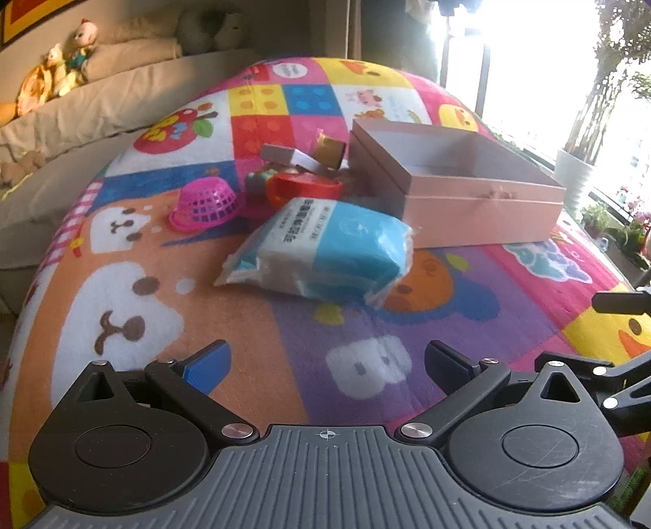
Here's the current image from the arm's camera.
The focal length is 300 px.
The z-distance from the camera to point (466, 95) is 245.6 cm.
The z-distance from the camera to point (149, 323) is 17.8 cm.
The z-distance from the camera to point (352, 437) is 6.0 cm.
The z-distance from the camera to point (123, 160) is 36.1 cm.
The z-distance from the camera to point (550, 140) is 180.4 cm.
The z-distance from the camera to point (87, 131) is 89.3 cm.
